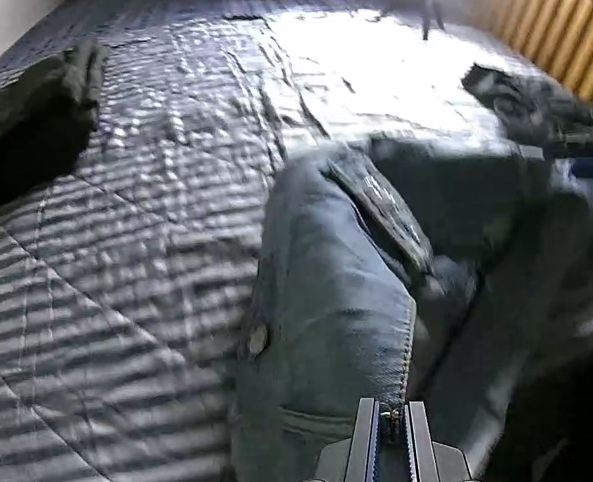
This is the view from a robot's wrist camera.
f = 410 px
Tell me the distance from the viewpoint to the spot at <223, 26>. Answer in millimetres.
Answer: 810 mm.
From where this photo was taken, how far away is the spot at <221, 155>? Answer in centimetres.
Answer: 45.0 cm.
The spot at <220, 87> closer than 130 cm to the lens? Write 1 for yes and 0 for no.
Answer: 1
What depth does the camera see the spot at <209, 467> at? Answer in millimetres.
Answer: 225 mm.
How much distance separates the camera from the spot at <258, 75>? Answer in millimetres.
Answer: 612 mm.
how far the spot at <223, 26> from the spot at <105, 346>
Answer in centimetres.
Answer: 76.5 cm.
